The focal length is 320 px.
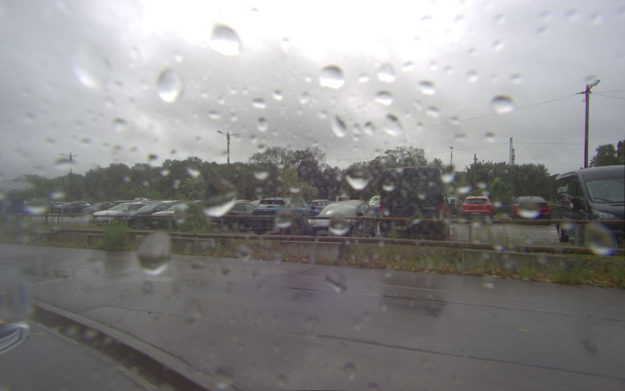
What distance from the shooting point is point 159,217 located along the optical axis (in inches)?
586

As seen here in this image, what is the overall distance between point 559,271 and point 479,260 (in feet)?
3.91

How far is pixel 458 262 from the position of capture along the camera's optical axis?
6488 mm

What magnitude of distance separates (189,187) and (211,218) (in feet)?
5.75

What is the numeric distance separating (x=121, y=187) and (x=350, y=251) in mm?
42672

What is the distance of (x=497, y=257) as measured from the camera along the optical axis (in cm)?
580

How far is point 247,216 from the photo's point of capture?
1207 cm

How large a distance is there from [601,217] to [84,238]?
15.8 meters

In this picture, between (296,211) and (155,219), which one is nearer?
(296,211)

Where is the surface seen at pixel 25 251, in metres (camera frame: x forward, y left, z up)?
(10.63, 9.56, -1.58)

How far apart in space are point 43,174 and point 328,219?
57.7 ft

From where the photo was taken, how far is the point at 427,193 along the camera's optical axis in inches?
381

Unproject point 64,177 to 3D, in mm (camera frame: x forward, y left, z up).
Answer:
(17292, 13424, 1266)

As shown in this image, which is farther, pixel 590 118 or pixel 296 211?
pixel 590 118

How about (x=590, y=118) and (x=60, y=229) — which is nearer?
(x=60, y=229)

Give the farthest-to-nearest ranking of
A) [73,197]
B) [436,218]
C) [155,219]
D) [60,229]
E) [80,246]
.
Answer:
[73,197]
[155,219]
[60,229]
[80,246]
[436,218]

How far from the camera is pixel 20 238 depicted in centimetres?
1344

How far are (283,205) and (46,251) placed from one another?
7.89m

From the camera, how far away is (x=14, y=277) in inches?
246

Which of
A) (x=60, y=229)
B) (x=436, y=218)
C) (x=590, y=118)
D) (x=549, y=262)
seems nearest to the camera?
(x=549, y=262)

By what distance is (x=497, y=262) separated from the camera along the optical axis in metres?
5.75

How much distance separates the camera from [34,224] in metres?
15.9

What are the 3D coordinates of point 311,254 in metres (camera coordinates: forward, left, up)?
(7.55, 0.04, -1.21)
